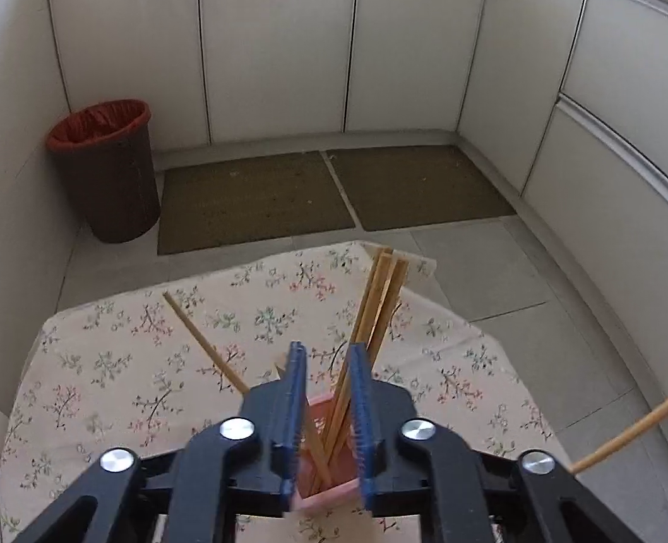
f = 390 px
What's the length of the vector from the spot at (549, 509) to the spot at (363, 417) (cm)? 5 centimeters
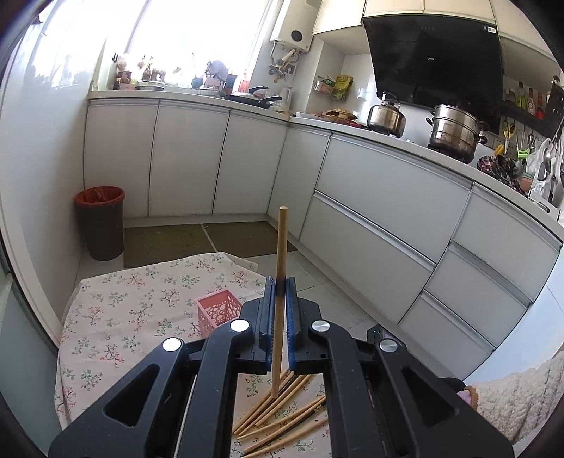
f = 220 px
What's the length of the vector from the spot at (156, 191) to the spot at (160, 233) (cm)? 24 centimeters
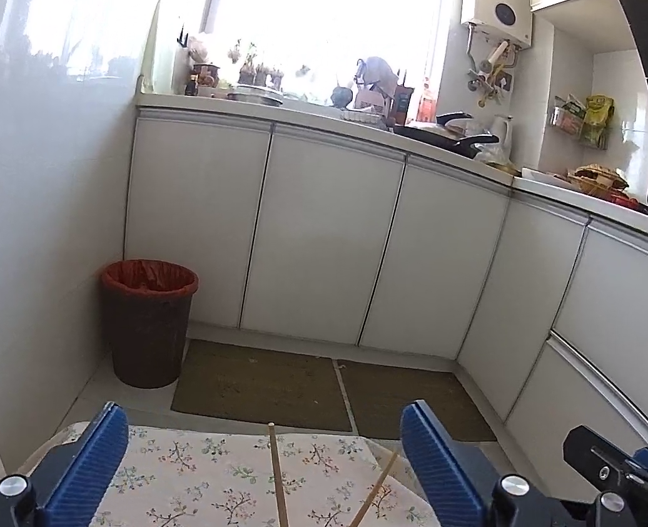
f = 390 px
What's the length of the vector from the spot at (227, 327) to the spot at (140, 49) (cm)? 92 centimeters
